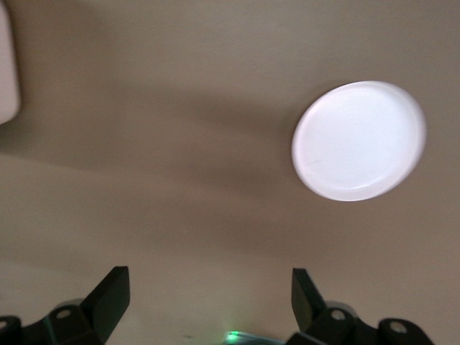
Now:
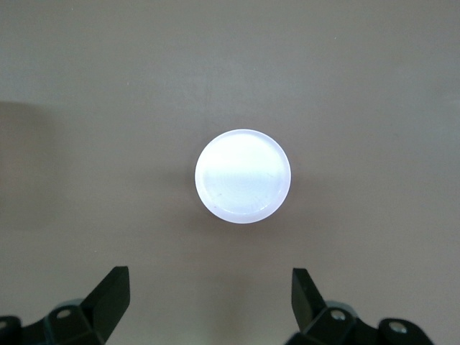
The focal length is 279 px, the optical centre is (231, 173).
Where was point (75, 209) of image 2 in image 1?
[134, 150]
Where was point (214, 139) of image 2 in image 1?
[332, 90]
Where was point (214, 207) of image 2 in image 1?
[306, 175]
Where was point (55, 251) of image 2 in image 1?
[105, 194]
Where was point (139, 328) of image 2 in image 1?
[189, 285]
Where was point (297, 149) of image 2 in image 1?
[433, 119]
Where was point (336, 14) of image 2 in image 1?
out of view
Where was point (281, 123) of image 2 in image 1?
[425, 80]
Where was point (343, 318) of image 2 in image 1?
on the gripper
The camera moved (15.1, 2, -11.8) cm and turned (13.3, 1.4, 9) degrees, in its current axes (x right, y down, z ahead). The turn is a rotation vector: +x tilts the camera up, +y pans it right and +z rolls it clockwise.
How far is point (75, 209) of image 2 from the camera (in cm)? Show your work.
Same point in image 1: (134, 150)
Lens distortion: small
With the camera's turn undone = (134, 150) rotated by (-13.3, -1.4, -9) degrees = (128, 231)
Parallax in x = 128 − 75 = 53 px
Pixels from centre = 128 − 231 = -103 px
Depth = (focal length × move right − pixels from centre × move ahead) ÷ parallax = (279 × 15.1 − (-103) × (-11.8)) ÷ 53 = (4212.9 − 1215.4) ÷ 53 = 2997.5 ÷ 53 = 56.6 cm
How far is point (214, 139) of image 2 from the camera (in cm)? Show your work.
Same point in image 1: (332, 90)
Lens distortion: small
With the camera's turn undone = (332, 90) rotated by (-13.3, -1.4, -9) degrees = (311, 144)
Parallax in x = 311 − 214 = 97 px
Pixels from centre = 311 − 231 = 80 px
Depth = (focal length × move right − pixels from centre × move ahead) ÷ parallax = (279 × 15.1 − 80 × (-11.8)) ÷ 97 = (4212.9 − (-944)) ÷ 97 = 5156.9 ÷ 97 = 53.2 cm
